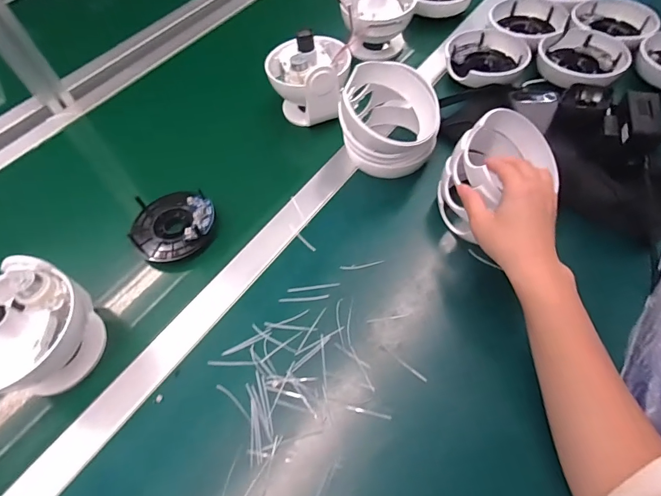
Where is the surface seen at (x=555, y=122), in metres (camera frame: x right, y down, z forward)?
(0.280, -0.156, 0.486)

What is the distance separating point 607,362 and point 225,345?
33.0cm

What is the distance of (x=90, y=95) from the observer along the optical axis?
2.175 ft

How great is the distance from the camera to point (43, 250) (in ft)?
2.504

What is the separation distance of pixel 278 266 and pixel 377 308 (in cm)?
12.2

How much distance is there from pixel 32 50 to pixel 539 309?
0.754 meters

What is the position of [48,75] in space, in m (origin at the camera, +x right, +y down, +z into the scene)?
(-0.446, -0.273, 0.595)

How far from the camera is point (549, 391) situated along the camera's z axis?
12.30 inches

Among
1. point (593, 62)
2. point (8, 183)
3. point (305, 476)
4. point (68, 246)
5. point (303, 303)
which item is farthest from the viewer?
point (68, 246)

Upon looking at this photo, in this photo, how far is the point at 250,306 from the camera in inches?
16.26

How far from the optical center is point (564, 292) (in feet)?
1.026

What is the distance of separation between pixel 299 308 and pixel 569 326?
24.3 centimetres

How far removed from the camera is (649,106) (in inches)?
17.33

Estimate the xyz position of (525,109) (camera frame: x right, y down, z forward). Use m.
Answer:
(0.263, -0.187, 0.525)

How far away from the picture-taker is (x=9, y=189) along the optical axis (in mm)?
664

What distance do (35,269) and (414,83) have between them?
17.69 inches

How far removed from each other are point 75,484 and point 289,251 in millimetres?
292

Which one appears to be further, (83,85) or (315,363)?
(83,85)

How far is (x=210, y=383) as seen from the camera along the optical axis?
0.366m

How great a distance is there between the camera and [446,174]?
420 millimetres

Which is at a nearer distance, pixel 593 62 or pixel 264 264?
pixel 264 264

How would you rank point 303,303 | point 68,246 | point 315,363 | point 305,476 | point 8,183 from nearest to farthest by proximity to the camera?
point 305,476
point 315,363
point 303,303
point 8,183
point 68,246

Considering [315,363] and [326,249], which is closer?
[315,363]
